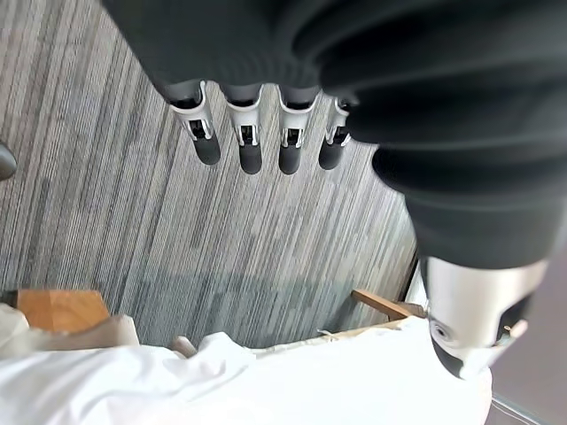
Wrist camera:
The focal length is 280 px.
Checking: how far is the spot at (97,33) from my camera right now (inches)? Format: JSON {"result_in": 21}
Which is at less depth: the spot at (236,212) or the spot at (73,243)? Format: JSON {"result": "spot at (73,243)"}
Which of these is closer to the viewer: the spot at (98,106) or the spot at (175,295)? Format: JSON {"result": "spot at (98,106)"}
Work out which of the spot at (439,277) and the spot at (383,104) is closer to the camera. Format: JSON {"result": "spot at (383,104)"}
